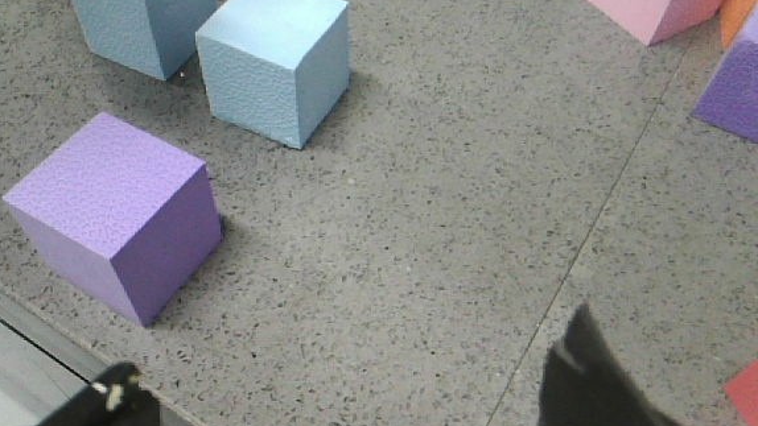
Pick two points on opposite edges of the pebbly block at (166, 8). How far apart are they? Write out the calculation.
Physical size ≈ 8.2 cm
Opposite edges: (79, 21), (215, 1)
Size in pixels = sqrt((215 - 79)^2 + (21 - 1)^2) = 137 px
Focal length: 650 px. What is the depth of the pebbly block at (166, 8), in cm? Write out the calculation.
Distance from the camera = focal length * physical size / size in pixels = 650 * 8.2 / 137 = 38.9 cm
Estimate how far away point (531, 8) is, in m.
0.44
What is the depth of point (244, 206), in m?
0.34
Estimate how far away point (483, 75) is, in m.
0.40
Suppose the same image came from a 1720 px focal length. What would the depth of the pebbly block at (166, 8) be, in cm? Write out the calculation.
Distance from the camera = focal length * physical size / size in pixels = 1720 * 8.2 / 137 = 102.9 cm
